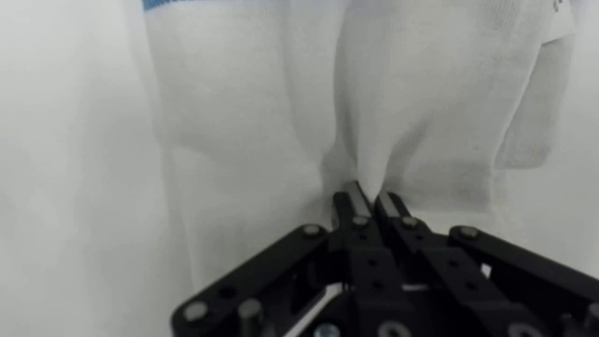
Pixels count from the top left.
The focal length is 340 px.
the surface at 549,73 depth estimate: 16.4 centimetres
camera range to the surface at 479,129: 16.3 centimetres
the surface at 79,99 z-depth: 16.5 centimetres
